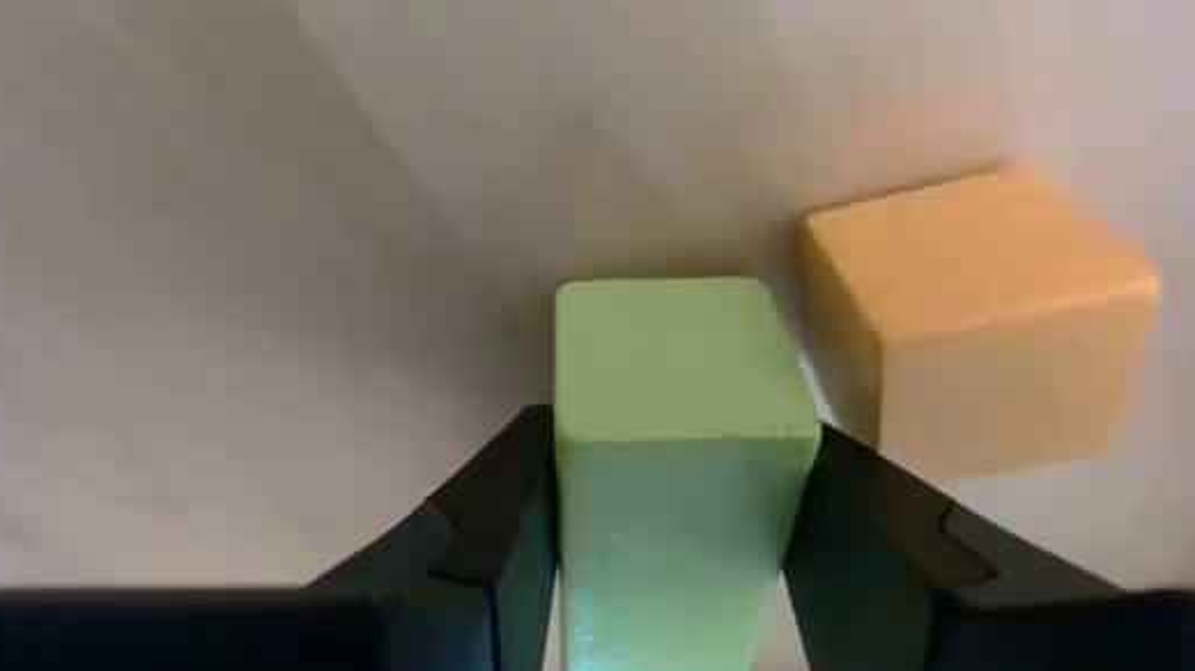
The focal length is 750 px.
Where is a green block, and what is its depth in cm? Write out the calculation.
Pixel: (674, 463)
Endpoints: (560, 490), (806, 483)
Size in pixels = √((806 - 560)² + (490 - 483)²) = 246 px
Real size ≈ 2.9 cm
Depth = focal length · real size / size in pixels = 750 · 2.9 / 246 = 8.8 cm
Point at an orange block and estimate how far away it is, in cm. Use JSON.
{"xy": [977, 315], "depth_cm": 8.0}
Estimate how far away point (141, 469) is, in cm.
12.4
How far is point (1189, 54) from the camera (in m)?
0.09
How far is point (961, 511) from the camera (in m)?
0.07
